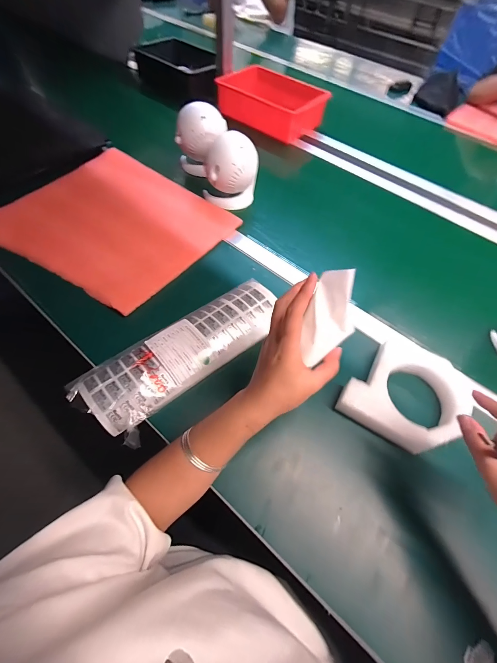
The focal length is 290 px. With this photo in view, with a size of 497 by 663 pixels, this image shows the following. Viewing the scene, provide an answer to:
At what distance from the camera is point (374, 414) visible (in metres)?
0.397

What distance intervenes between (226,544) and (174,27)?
2313mm

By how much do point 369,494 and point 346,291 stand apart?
27.8 centimetres

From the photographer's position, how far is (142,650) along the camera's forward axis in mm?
197

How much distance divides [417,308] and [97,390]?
0.625 meters

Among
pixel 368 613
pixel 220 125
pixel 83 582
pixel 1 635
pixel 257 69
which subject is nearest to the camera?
pixel 1 635

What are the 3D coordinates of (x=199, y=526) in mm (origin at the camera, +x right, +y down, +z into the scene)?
(-79, 315, 462)

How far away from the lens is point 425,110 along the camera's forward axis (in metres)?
1.044

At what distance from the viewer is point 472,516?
0.383 meters

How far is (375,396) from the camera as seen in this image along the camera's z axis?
1.337 feet

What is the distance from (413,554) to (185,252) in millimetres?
578

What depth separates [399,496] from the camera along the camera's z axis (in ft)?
1.264

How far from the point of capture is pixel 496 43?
1.582 meters

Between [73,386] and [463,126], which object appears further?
[463,126]

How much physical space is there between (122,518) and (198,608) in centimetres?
10.8

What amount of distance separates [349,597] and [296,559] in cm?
6.5

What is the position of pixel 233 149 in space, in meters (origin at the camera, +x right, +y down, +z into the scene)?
(-0.029, -0.364, 0.573)

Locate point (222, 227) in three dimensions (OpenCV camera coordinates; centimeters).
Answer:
(-5.5, -22.4, 61.6)

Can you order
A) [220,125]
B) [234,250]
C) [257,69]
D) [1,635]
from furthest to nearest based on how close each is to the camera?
[257,69], [220,125], [234,250], [1,635]

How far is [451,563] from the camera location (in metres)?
0.347

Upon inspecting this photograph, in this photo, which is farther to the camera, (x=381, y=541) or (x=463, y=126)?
(x=463, y=126)

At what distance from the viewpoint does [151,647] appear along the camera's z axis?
0.201m
